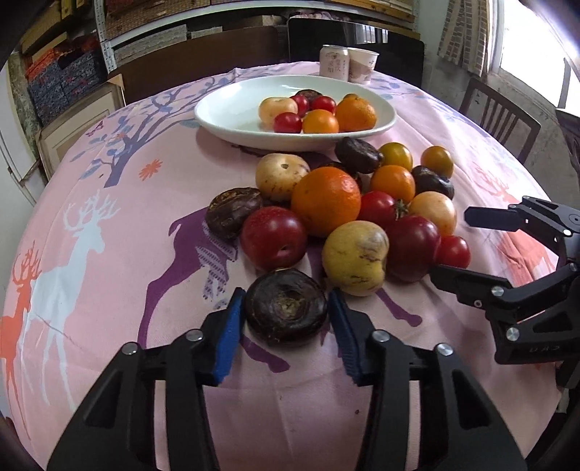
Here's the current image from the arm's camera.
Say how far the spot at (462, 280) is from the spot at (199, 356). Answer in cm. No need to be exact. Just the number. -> 14
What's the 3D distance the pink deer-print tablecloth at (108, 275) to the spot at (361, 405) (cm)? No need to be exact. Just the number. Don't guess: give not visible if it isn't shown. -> 20
